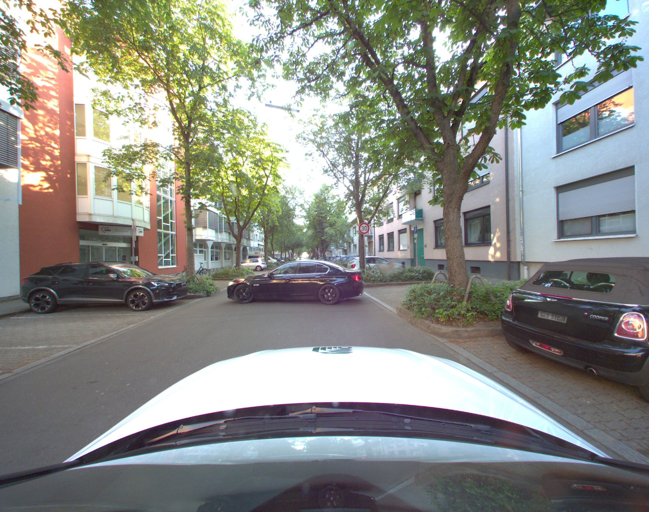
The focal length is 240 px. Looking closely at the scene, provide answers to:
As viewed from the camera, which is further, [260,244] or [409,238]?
[260,244]

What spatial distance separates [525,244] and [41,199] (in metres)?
20.3

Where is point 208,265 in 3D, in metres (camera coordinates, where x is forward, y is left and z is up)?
(27.20, 13.49, -1.18)

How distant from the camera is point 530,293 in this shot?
329 cm

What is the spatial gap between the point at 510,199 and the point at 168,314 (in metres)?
13.7

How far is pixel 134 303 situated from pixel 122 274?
1045 mm

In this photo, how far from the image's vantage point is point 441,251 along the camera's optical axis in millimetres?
16202

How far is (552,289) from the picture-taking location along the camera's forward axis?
3.10 metres

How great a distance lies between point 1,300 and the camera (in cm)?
858

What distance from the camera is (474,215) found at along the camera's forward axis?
13100 millimetres

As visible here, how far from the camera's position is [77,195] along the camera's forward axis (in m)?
11.8

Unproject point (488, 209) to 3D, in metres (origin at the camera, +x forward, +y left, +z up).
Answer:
(12.09, -7.92, 2.22)

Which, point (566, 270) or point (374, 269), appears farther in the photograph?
point (374, 269)

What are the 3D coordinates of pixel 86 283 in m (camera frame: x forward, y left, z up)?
(7.48, 7.47, -0.88)

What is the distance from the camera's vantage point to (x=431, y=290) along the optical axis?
546 cm

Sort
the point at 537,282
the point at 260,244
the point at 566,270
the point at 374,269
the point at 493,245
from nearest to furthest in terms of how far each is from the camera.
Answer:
1. the point at 566,270
2. the point at 537,282
3. the point at 493,245
4. the point at 374,269
5. the point at 260,244

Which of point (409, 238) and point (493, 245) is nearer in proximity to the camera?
point (493, 245)

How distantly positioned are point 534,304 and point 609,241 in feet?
22.9

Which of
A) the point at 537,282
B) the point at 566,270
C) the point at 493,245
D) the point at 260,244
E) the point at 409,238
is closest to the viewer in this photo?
the point at 566,270

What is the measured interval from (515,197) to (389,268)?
6626mm

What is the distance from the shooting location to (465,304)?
470 centimetres

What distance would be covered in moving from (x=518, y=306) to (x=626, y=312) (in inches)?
42.0

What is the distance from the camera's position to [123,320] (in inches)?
256
